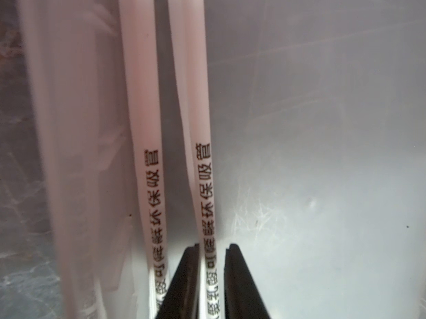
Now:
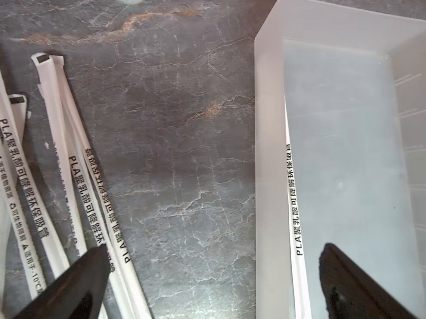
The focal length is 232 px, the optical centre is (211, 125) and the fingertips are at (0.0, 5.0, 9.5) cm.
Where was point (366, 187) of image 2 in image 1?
[368, 205]
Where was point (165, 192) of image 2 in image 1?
out of view
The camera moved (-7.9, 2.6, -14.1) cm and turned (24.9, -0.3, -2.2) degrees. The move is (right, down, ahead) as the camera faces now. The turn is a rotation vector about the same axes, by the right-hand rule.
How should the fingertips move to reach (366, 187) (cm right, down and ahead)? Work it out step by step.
Same point in image 1: (368, 205)
Lens distortion: small
Corrected for the turn = (368, 205) rotated by (-24.9, 0.3, 2.2) degrees = (414, 359)
Parallax in y = 359 − 187 = 172 px
Pixels from centre = 359 − 125 = 234 px
Depth = (focal length × move down − pixels from centre × move ahead) / parallax = (232 × 2.6 − 234 × (-14.1)) / 172 = (603.2 − (-3299.4)) / 172 = 3902.6 / 172 = 22.7 cm
Right of the camera ≈ 15.2 cm
Down from the camera ≈ 5.7 cm
Offset = (right, down, depth) − fingertips = (15.2, 5.7, 22.7) − (0.0, 5.0, 9.5) = (15.2, 0.7, 13.2) cm
Between the fingers? no
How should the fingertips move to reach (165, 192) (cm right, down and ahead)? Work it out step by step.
Same point in image 1: out of view, so can't triangulate
Estimated depth ≈ 20.0 cm
Right of the camera ≈ -4.0 cm
Down from the camera ≈ 5.4 cm
Offset = (right, down, depth) − fingertips = (-4.0, 5.4, 20.0) − (0.0, 5.0, 9.5) = (-4.0, 0.4, 10.5) cm
Between the fingers? no
